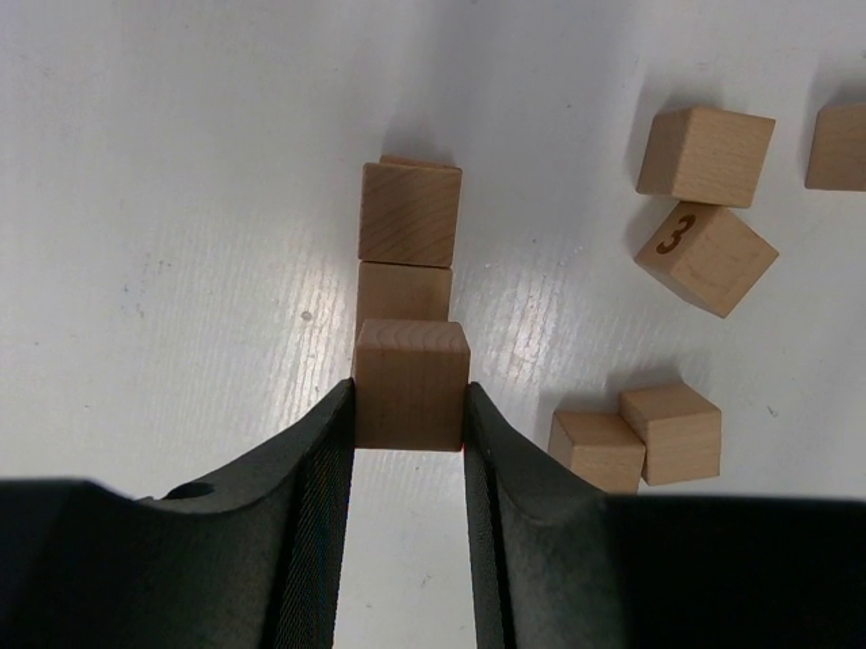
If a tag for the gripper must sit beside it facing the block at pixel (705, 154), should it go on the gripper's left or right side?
Right
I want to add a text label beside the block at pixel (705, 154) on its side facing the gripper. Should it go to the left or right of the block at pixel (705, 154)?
Left
